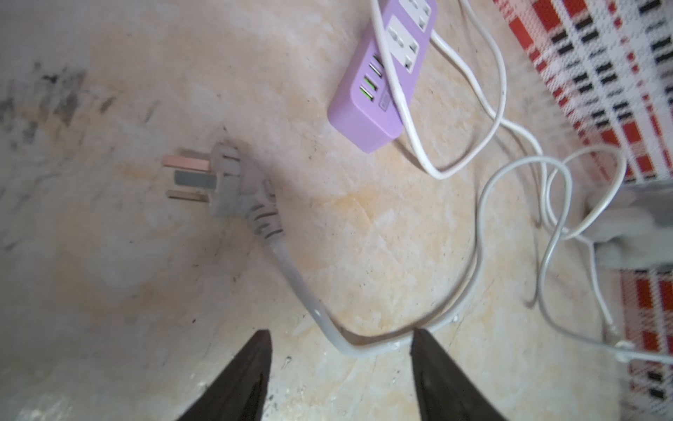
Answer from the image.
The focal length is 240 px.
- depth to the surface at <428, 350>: 8.2 cm
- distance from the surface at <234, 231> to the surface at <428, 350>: 11.2 cm
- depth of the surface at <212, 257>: 12.9 cm
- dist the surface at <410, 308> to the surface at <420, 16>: 24.0 cm
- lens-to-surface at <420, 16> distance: 21.0 cm
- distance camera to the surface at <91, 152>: 10.9 cm
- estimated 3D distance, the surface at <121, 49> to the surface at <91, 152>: 5.3 cm
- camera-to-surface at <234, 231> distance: 13.7 cm
